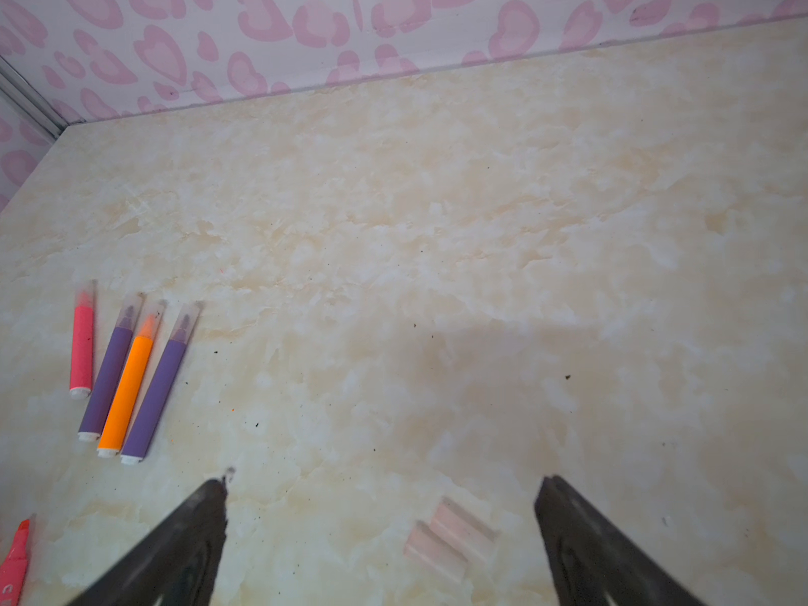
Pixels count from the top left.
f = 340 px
Input: If the robot's rightward approach in the camera view was meant to end in line with the capped pink pen near [81, 351], which error did it make, overshot or stopped short?
Output: overshot
Input: If a robot told to pick up whichever of the loose caps or the capped pink pen near [81, 351] is on the left grabbed the wrong one, which did it grab?
Output: the loose caps
Input: Imagine looking back at the camera from the far side of the scene. Would the capped orange pen near [128, 388] be on your right or left compared to the loose caps?
Output: right
Input: If the image were displayed upside down on a monitor, which of the loose caps or the capped orange pen near [128, 388] would a viewer see further up the screen?
Output: the loose caps
